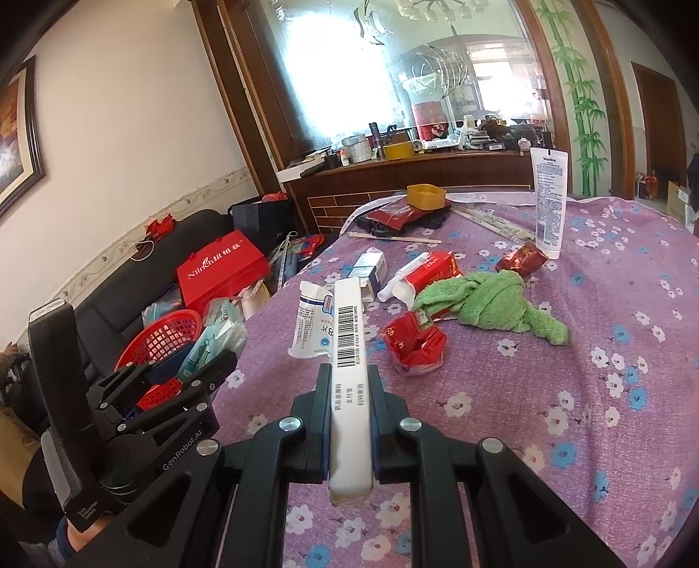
To reach where the upright lotion tube sits, must the yellow tub @ (425, 195) move closer to the camera or farther from the camera?
closer
Does the green cloth @ (489, 301) appear to the left or to the right of the white medicine box @ (349, 370) in the frame?
right
To end up at the white medicine box @ (349, 370), does the opened white carton @ (371, 269) have to move farther from the camera or closer to it?
closer
Suppose the opened white carton @ (371, 269) doesn't move. Would the green cloth @ (489, 301) have to travel farther from the camera or closer to the camera to reach it?
farther
To get to the opened white carton @ (371, 269) in this view, which way must the upright lotion tube slide, left or right?
left
